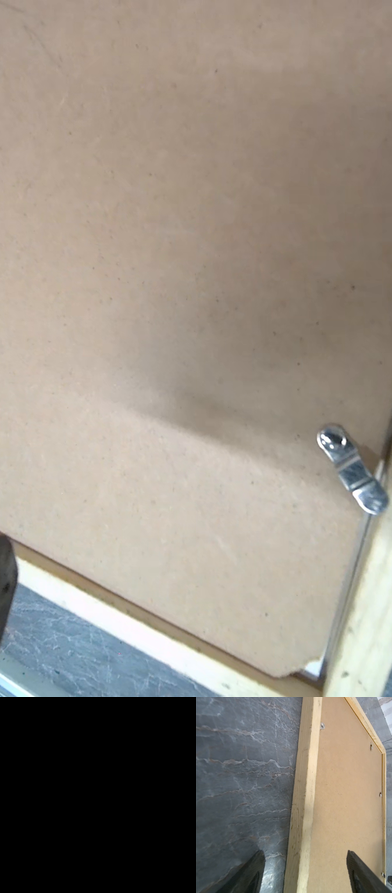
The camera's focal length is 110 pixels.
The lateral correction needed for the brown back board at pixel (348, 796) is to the right.
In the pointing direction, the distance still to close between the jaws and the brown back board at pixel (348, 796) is 11.0 cm.
